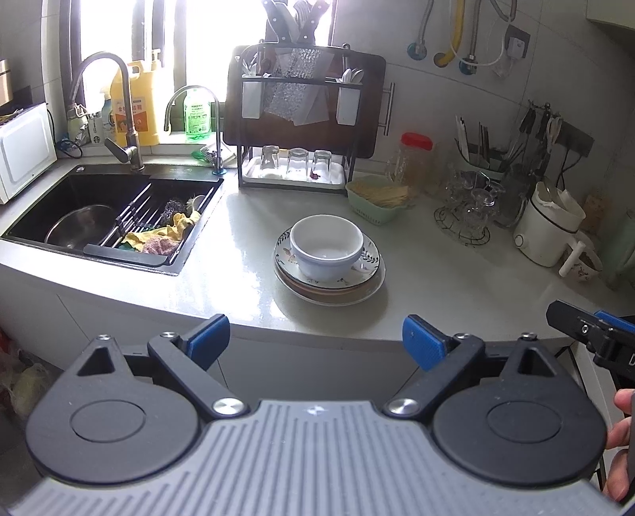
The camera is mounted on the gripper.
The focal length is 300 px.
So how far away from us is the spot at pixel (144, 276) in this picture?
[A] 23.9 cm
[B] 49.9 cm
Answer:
[B]
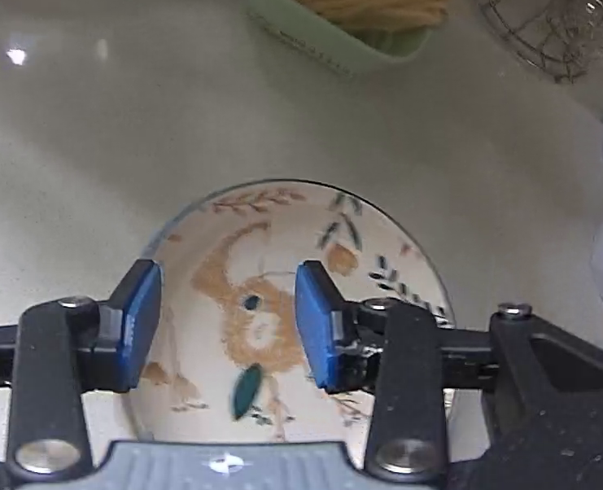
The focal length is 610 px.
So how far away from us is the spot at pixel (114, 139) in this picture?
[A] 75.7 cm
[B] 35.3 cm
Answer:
[B]
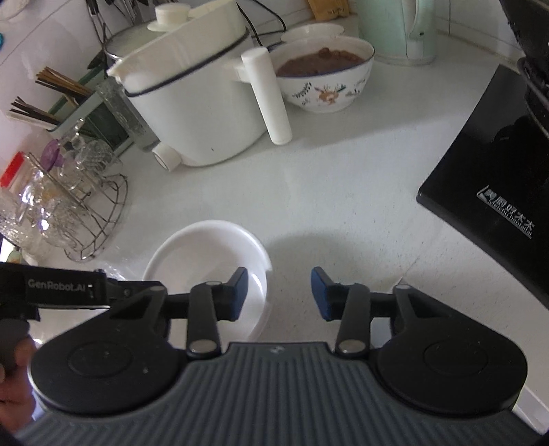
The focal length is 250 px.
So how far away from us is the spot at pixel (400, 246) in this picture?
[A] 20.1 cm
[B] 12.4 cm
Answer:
[A]
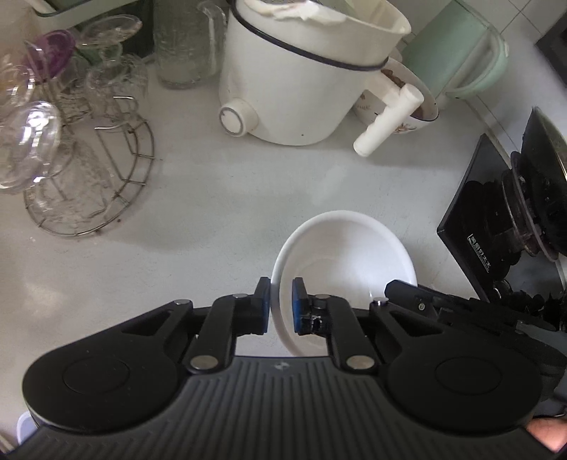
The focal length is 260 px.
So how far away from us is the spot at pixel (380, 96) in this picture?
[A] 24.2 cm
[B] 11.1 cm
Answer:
[A]
